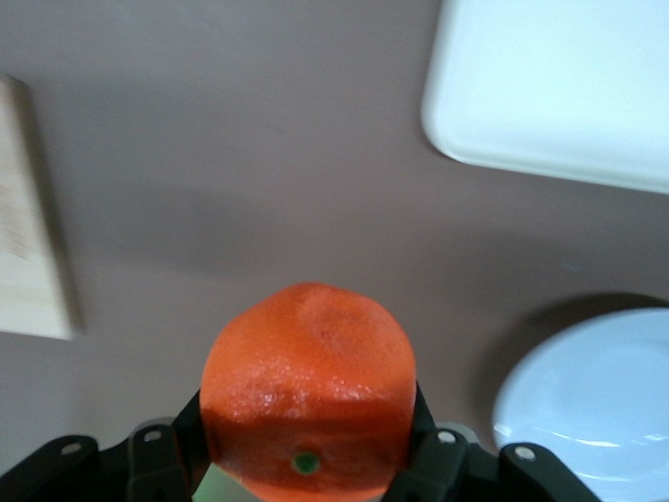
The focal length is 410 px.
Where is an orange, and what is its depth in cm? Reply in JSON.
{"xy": [307, 391], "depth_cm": 11.7}
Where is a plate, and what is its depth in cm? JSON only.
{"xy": [586, 396], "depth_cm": 36.2}
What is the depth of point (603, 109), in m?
0.274
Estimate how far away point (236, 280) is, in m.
0.363
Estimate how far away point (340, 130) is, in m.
0.303
